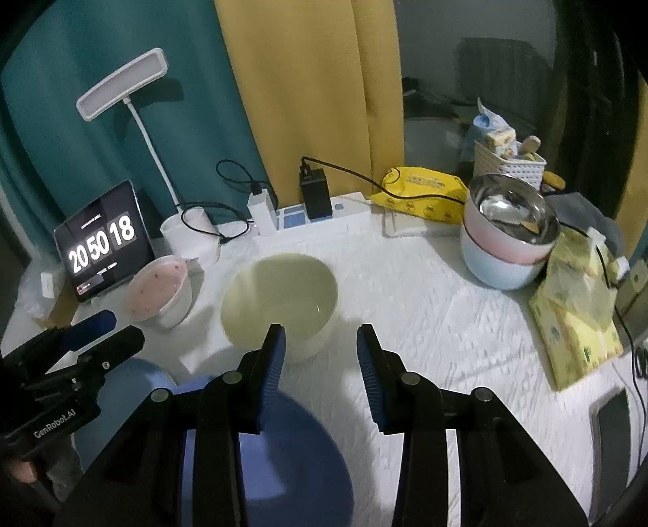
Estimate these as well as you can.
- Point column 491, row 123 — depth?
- Around 25.7 centimeters.
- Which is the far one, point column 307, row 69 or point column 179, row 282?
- Point column 179, row 282.
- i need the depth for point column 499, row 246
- Around 19.1 centimeters.
